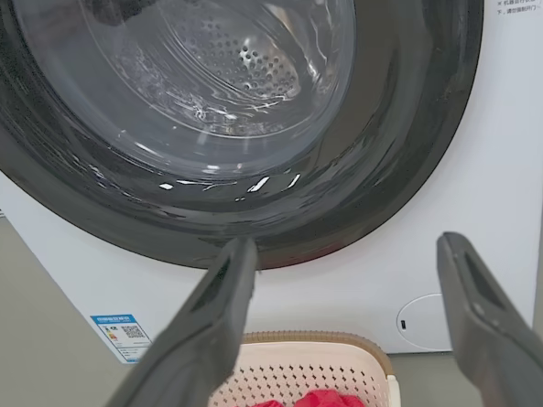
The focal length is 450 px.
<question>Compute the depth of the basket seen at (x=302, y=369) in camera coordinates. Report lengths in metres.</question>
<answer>I'd estimate 0.538 m.</answer>
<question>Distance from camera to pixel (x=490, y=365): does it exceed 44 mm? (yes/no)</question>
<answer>Yes</answer>
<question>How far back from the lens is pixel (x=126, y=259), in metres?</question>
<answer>0.585 m.</answer>
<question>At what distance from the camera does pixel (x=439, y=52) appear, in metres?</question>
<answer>Roughly 0.324 m from the viewpoint.</answer>
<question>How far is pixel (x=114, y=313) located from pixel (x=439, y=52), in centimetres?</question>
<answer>It comes to 55.1 cm.</answer>
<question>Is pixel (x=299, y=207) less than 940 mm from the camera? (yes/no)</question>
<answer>Yes</answer>
